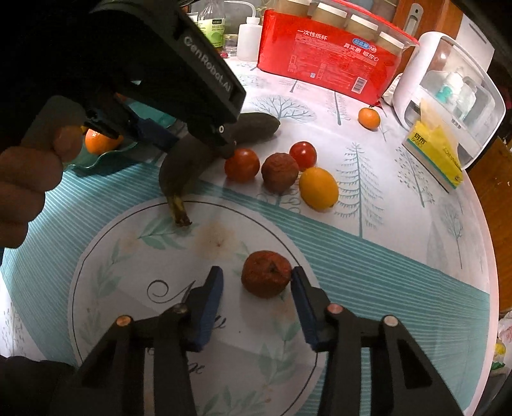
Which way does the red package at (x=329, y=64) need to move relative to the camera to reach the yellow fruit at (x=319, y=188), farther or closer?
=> closer
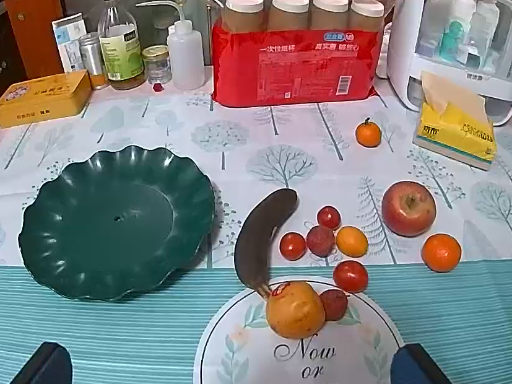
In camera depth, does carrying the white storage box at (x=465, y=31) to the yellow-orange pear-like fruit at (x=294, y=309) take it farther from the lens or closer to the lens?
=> closer
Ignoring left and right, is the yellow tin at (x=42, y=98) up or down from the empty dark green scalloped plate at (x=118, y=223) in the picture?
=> up
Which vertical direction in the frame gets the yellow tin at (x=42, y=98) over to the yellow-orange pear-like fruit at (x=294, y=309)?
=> down
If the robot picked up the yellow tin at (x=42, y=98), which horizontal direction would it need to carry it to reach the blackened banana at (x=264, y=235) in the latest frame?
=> right
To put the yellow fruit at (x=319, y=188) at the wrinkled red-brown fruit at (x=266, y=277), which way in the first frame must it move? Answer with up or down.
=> down
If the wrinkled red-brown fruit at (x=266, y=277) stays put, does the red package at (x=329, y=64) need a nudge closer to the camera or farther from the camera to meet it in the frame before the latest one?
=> closer
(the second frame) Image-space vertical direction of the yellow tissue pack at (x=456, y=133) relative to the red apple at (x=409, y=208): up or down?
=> up
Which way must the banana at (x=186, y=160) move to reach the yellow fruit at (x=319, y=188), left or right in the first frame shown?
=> right
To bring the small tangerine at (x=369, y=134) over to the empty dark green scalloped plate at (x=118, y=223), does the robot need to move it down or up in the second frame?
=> down
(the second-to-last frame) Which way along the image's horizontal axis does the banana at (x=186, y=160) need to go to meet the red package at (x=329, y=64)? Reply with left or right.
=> right
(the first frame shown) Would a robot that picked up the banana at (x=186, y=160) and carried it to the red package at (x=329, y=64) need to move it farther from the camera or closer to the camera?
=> farther
